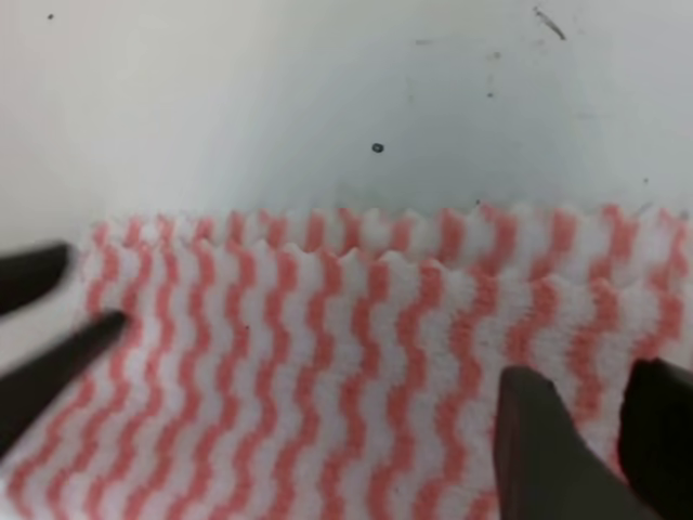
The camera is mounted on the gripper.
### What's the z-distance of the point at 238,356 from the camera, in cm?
around 21.0 centimetres

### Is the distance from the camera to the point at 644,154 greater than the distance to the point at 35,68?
no

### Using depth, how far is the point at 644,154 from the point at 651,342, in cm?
around 4.8 centimetres

